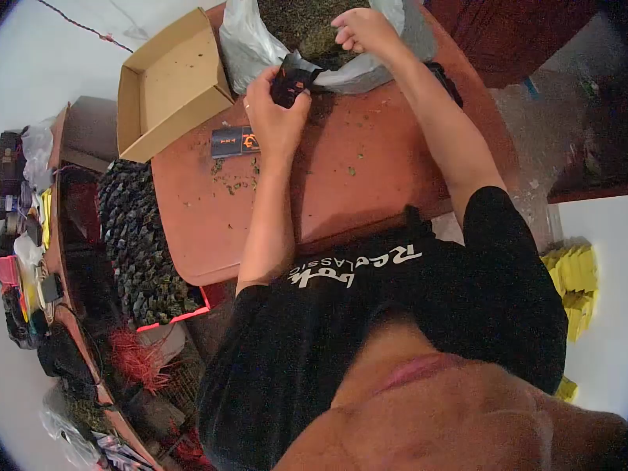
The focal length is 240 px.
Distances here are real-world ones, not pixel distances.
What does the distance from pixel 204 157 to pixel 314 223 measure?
25.5cm

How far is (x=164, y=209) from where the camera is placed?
46.0 cm

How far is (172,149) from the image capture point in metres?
0.436

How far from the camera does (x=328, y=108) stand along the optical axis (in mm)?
386

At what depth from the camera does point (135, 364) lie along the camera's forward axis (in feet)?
2.320

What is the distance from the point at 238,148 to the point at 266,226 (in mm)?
173

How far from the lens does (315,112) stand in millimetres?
388

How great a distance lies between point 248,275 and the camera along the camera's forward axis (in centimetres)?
36.3

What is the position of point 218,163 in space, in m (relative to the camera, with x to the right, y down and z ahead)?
(-0.179, -0.137, 0.417)

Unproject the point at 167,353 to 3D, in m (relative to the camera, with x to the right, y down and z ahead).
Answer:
(-0.678, 0.554, 0.877)

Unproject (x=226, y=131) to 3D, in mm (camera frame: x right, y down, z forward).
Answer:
(-168, -199, 413)

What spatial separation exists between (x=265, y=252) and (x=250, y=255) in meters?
0.025

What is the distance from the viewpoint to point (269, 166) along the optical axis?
0.318 m

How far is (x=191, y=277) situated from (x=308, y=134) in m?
0.378

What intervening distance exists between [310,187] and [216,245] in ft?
0.689

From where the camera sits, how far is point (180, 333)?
1.013m

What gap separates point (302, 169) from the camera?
40.0 cm
